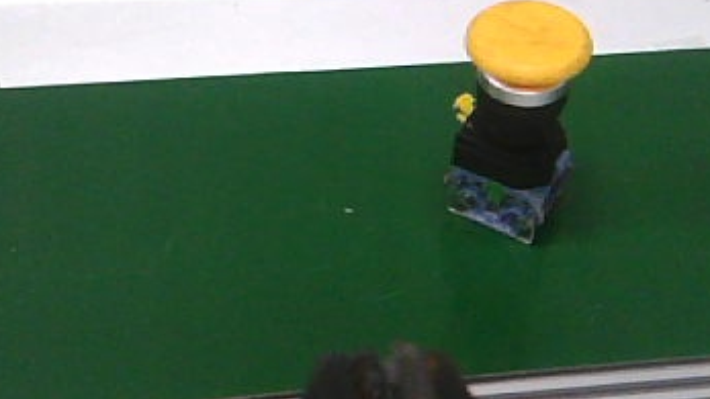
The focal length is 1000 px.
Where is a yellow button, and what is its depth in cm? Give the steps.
Pixel: (526, 41)
Endpoints: (467, 45), (592, 45)
Apparent size = 592 - 467 = 125 px
Actual size ≈ 3.7 cm
Distance from the camera = focal length · actual size / apparent size = 1000 · 3.7 / 125 = 29.6 cm
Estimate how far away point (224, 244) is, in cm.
33.8
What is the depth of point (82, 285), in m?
0.324
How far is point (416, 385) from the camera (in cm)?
10.5
